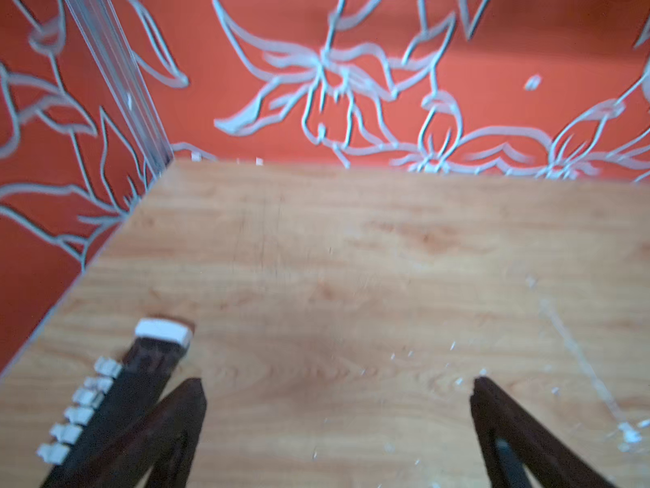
[INFO] distant one of pixel [447, 443], pixel [487, 22]: pixel [487, 22]
[INFO] pixel [538, 387] farther than pixel [477, 396] by (centimeters): 15.9
[INFO] pixel [35, 171] camera distance (centimeters): 32.5
[INFO] depth reading for pixel [70, 284] (centimeters): 37.6
[INFO] distance between pixel [538, 387] and pixel [447, 443] (centimeters): 10.5
[INFO] distance from pixel [477, 396] to pixel [501, 236] (centimeters): 35.4
